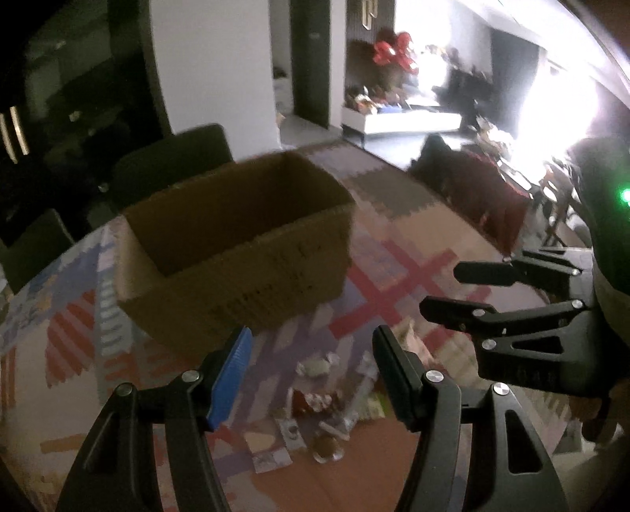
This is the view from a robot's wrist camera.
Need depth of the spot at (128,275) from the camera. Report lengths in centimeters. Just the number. 19
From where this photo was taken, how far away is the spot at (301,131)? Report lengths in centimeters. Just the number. 258
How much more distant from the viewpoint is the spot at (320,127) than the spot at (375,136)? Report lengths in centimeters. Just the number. 47
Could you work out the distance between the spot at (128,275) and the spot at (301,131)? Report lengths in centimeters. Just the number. 291
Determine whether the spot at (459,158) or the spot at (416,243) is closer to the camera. spot at (416,243)
